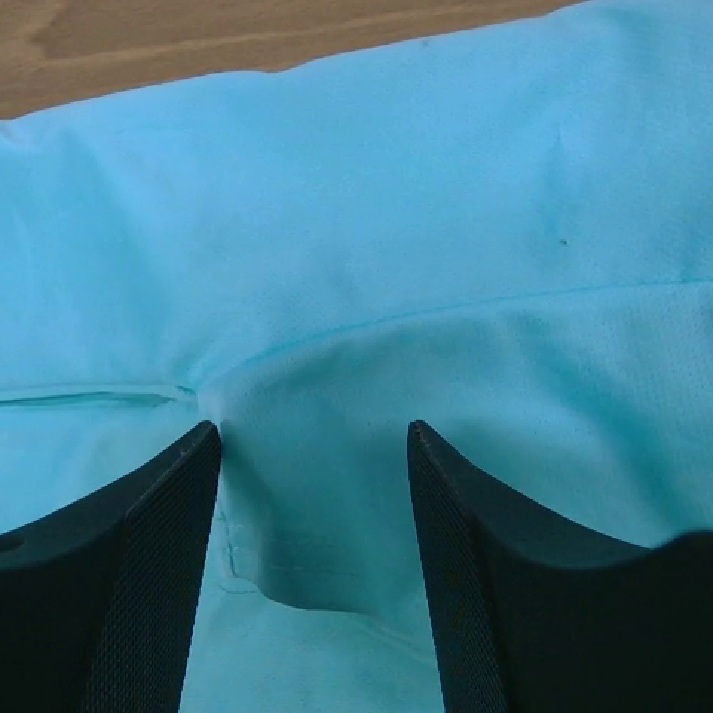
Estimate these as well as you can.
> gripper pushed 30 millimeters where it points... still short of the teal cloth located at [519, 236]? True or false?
True
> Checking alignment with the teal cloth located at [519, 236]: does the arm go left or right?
Right
